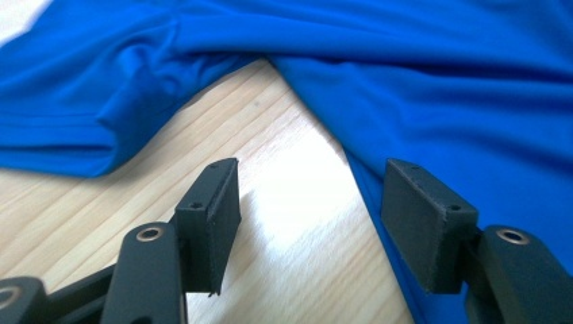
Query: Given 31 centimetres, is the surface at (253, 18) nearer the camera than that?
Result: Yep.
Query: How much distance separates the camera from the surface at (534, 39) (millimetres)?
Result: 138 millimetres.
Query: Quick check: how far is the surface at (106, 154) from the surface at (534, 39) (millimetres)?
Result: 204 millimetres.
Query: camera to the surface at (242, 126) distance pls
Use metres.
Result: 0.132 metres.
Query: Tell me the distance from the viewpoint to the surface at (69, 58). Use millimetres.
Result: 147 millimetres.
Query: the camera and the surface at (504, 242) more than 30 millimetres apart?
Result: Yep.
